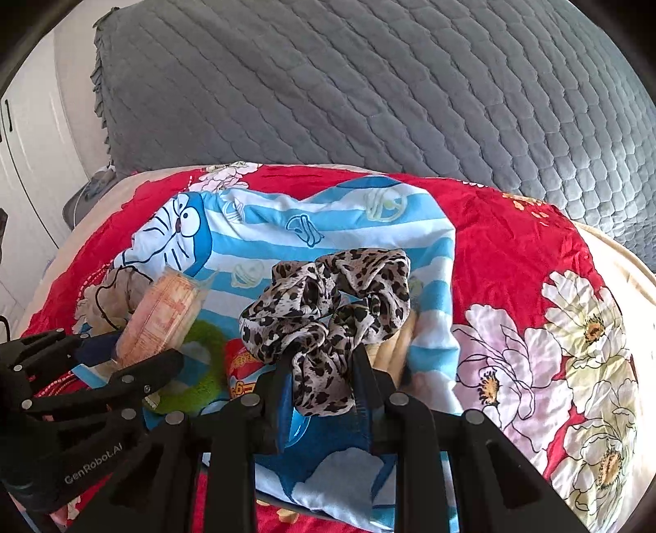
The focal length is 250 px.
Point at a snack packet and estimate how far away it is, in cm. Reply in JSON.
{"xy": [242, 369], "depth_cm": 12.8}
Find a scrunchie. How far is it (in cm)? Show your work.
Pixel: (328, 304)
Edge pixels: (271, 282), (370, 343)
Apparent size = √((370 − 271)² + (343 − 282)²) = 116 px
Actual size ≈ 5.4 cm
Depth = focal length × actual size / apparent size = 250 × 5.4 / 116 = 11.6 cm
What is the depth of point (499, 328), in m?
0.169
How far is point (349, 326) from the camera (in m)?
0.112
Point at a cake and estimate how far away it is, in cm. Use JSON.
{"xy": [164, 312], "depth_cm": 13.8}
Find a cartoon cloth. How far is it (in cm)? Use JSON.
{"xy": [348, 213], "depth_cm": 20.6}
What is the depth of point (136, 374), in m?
0.097
